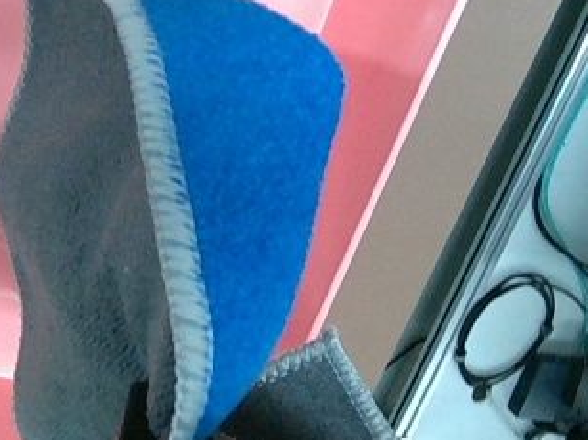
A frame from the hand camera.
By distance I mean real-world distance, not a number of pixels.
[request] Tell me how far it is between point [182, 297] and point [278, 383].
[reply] Just about 59 millimetres.
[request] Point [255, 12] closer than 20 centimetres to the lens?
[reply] yes
